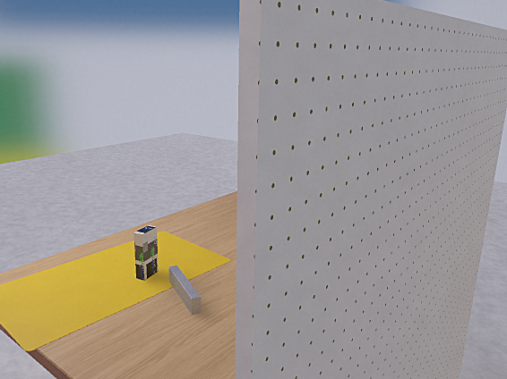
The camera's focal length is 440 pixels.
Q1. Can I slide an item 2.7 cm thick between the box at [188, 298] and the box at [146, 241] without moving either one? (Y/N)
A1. Y

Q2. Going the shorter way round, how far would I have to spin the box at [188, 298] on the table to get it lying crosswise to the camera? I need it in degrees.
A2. 62°

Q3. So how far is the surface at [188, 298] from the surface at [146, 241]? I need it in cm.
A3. 17.8 cm

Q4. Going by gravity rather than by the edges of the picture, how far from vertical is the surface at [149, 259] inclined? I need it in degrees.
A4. 0°

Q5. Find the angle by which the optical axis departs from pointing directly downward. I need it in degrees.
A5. 73°

